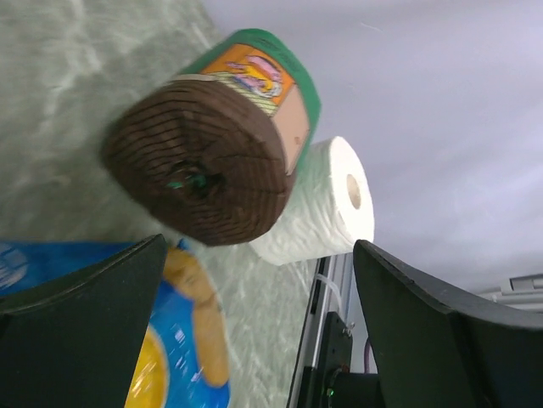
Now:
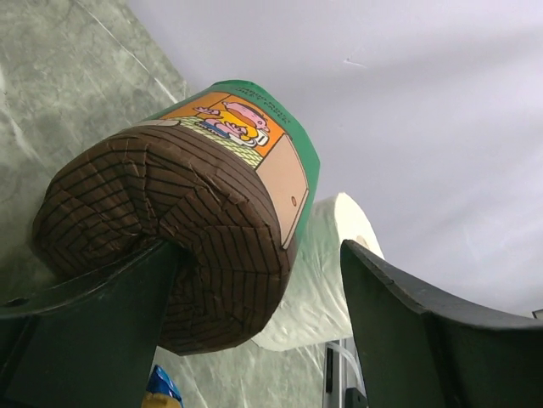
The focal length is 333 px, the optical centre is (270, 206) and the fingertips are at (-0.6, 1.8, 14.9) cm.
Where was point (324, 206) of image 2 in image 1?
[322, 145]
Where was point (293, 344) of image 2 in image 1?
[285, 257]
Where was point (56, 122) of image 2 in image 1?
[117, 49]
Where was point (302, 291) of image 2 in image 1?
[296, 208]
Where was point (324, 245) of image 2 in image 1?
[318, 173]
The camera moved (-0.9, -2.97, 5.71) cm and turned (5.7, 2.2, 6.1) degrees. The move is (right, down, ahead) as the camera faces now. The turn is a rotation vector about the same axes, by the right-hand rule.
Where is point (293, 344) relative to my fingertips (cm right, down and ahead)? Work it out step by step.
In image 1: (285, 257)
Lens distortion: small
Without the rotation = (285, 257) rotated by (-5.7, -2.2, -6.1) degrees = (280, 290)
Parallax in y = 290 - 344 = -54 px
Pixels from centre = 290 - 206 = 84 px
Depth = (focal length * move down - pixels from centre * move ahead) / parallax = (333 * (-2.97) - 84 * 5.71) / (-54) = (-989.01 - 479.64) / (-54) = -1468.65 / (-54) = 27.2 cm
Right of the camera = (x - centre x) * depth / focal length = (293 - 270) * 27.2 / 333 = 1.9 cm
Down from the camera = (y - centre y) * depth / focal length = (344 - 206) * 27.2 / 333 = 11.3 cm
Offset = (right, down, depth) - fingertips = (1.9, 11.3, 27.2) - (-0.6, 1.8, 14.9) = (2.5, 9.5, 12.3) cm
Between the fingers? no
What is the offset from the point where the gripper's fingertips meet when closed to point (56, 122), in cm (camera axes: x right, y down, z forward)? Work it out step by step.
In image 1: (117, 49)
Lens distortion: small
Without the rotation = (117, 49) rotated by (-5.7, -2.2, -6.1) degrees = (94, 102)
Parallax in x = 94 - 56 = 38 px
Pixels from centre = 94 - 270 = -176 px
Depth = (focal length * move right - pixels from centre * move ahead) / parallax = (333 * (-0.9) - (-176) * 5.71) / 38 = (-299.7 - (-1004.96)) / 38 = 705.26 / 38 = 18.6 cm
Right of the camera ~ -12.1 cm
Down from the camera ~ -4.8 cm
Offset = (right, down, depth) - fingertips = (-12.1, -4.8, 18.6) - (-0.6, 1.8, 14.9) = (-11.5, -6.6, 3.7) cm
Between the fingers? no
